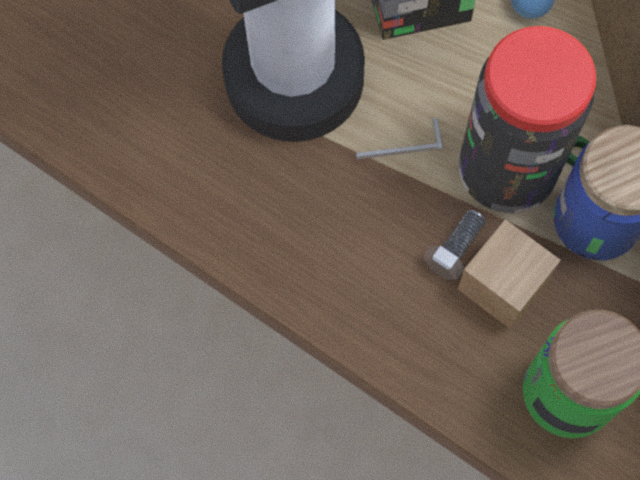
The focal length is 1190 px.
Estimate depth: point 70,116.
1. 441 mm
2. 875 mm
2
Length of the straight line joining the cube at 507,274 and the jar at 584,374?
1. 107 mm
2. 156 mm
1
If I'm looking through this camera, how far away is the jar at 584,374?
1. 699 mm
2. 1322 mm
1
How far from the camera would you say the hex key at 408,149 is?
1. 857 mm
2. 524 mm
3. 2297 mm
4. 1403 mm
1
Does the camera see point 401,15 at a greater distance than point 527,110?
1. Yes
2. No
1
